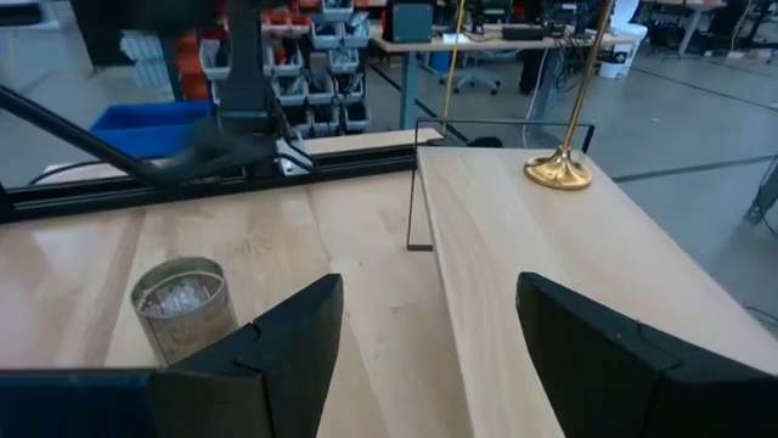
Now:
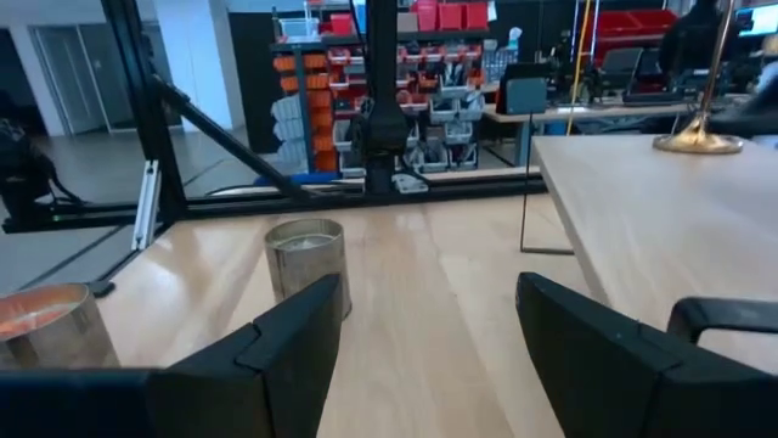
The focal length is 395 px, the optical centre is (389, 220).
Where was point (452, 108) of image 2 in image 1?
[337, 33]
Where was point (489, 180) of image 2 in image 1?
[376, 154]
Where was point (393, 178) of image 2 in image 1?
[275, 159]
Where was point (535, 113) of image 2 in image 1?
[421, 43]
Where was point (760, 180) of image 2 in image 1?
[601, 242]
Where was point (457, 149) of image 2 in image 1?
[343, 79]
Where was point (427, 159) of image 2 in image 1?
[312, 89]
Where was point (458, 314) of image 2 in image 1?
[350, 337]
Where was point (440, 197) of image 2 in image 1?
[327, 177]
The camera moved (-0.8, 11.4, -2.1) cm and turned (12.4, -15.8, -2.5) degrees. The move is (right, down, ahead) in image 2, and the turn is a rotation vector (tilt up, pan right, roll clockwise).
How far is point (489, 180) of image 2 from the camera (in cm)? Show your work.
Same point in image 1: (376, 154)
Lens distortion: small
With the camera's turn undone = (376, 154) rotated by (-12.4, 15.8, 2.5) degrees = (488, 242)
Parallax in y = 242 - 180 = 62 px
Pixels from centre = 242 - 220 = 22 px
Depth = (focal length · move down - pixels from centre · move ahead) / parallax = (395 · 11.4 - 22 · (-2.1)) / 62 = (4503 - (-46.2)) / 62 = 4549.2 / 62 = 73.4 cm
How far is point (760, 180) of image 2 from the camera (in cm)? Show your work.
Same point in image 1: (601, 242)
Lens distortion: small
With the camera's turn undone = (601, 242) rotated by (-12.4, 15.8, 2.5) degrees = (783, 361)
Parallax in y = 361 - 180 = 181 px
Pixels from centre = 361 - 220 = 141 px
Depth = (focal length · move down - pixels from centre · move ahead) / parallax = (395 · 11.4 - 141 · (-2.1)) / 181 = (4503 - (-296.1)) / 181 = 4799.1 / 181 = 26.5 cm
